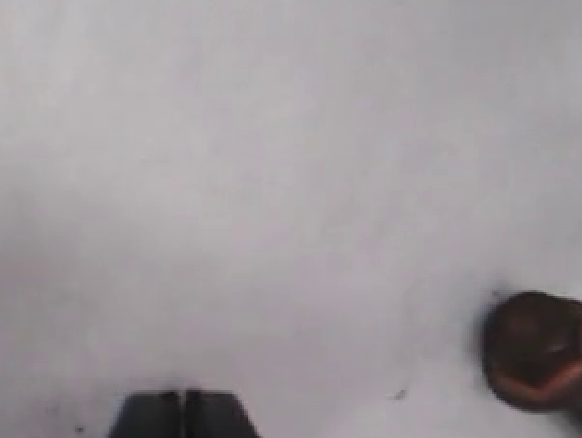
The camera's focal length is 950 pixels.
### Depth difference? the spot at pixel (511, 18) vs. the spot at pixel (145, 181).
Approximately 0.030 meters.

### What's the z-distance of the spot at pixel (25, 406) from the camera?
Approximately 0.128 meters.

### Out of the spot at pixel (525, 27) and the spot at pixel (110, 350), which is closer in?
The spot at pixel (110, 350).

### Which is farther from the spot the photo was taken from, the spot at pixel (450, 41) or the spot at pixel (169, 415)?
The spot at pixel (450, 41).

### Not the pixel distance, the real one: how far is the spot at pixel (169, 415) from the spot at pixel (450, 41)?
Approximately 0.080 meters.

